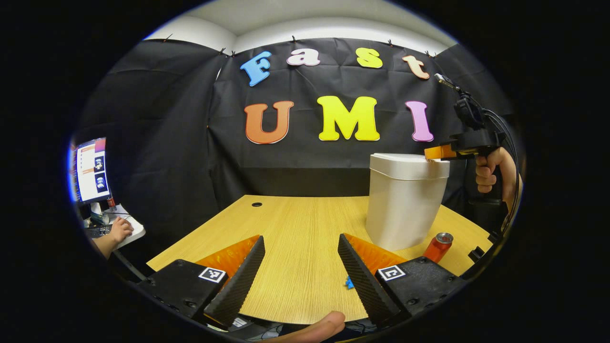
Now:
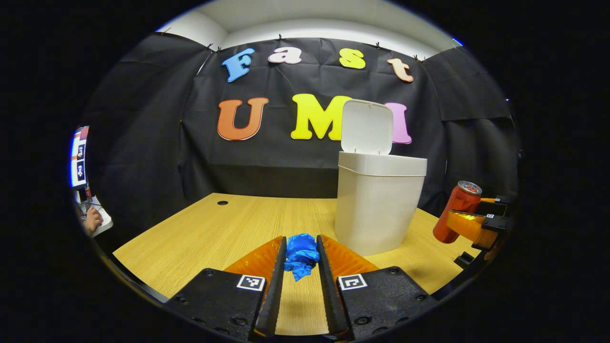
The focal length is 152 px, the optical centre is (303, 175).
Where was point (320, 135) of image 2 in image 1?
[347, 136]
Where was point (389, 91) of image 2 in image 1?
[408, 89]
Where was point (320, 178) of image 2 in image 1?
[349, 178]
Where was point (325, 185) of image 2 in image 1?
[354, 183]
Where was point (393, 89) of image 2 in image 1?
[411, 87]
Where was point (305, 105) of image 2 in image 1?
[330, 106]
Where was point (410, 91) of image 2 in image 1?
[427, 88]
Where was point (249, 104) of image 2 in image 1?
[275, 108]
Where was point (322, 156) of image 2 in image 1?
[350, 156]
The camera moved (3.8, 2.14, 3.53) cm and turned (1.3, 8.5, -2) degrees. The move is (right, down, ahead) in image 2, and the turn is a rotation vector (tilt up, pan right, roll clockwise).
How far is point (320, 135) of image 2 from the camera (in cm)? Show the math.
Match in image 1: (347, 136)
Lens distortion: too large to triangulate
Estimated depth ≈ 73.5 cm
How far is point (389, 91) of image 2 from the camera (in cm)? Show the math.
Match in image 1: (408, 89)
Lens distortion: too large to triangulate
Estimated depth ≈ 70.0 cm
